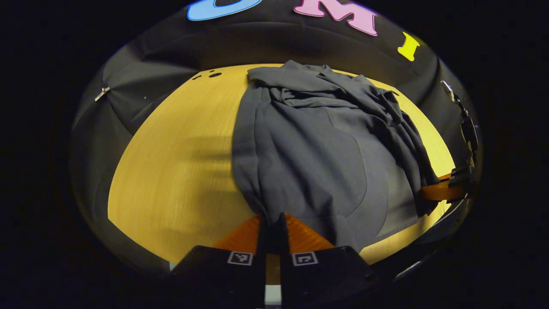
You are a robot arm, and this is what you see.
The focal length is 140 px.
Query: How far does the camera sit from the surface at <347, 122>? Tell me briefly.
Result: In this image, the depth of the surface at <347, 122> is roughly 0.215 m.
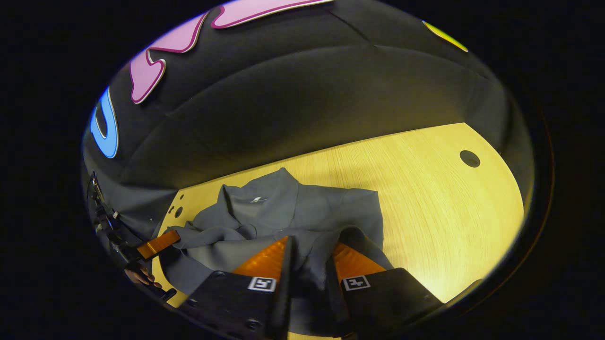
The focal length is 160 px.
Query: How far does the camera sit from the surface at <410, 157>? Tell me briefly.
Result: In this image, the depth of the surface at <410, 157> is roughly 0.232 m.
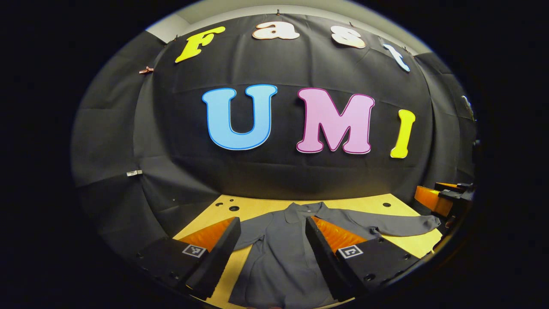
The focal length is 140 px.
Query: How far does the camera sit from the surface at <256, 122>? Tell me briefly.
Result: In this image, the depth of the surface at <256, 122> is roughly 0.550 m.
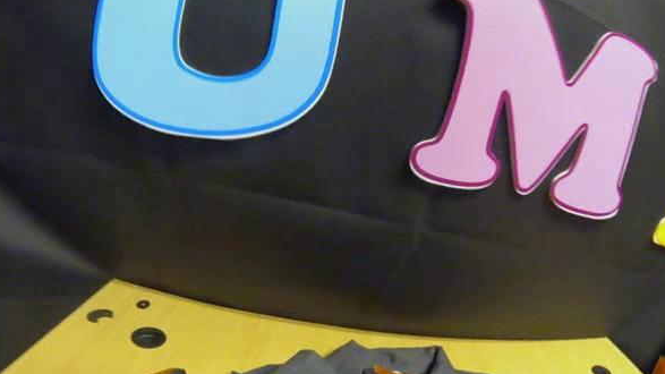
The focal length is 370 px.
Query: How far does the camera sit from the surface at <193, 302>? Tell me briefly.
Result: In this image, the depth of the surface at <193, 302> is roughly 0.547 m.
